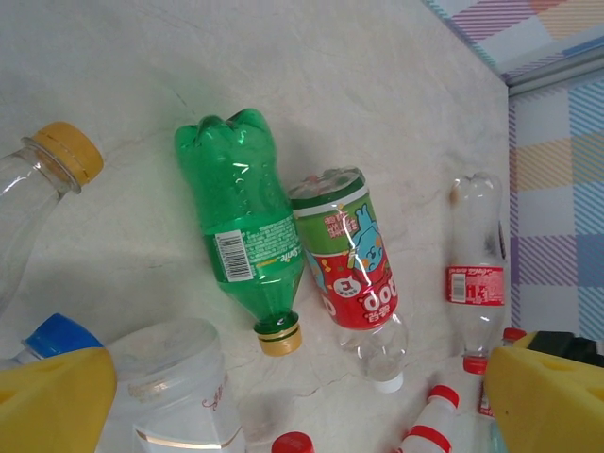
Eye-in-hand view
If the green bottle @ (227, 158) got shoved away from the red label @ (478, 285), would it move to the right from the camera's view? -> No.
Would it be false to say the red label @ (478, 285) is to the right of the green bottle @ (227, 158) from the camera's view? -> No.
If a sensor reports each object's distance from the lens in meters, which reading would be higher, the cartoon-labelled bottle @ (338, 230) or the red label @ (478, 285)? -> The red label.
